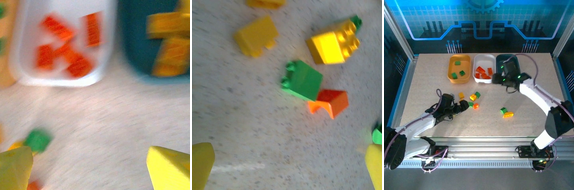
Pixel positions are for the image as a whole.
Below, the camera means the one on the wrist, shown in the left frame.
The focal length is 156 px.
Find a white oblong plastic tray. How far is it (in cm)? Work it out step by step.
Location: (25, 35)
Edge pixels: (13, 43), (113, 43)
Span in the image = 113 − 13 = 100 px
Actual span ≈ 17.6 cm
Depth = focal length × actual span / span in the image = 156 × 17.6 / 100 = 27.5 cm
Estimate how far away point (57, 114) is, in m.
0.29
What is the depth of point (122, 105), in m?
0.26
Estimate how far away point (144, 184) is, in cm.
22.8
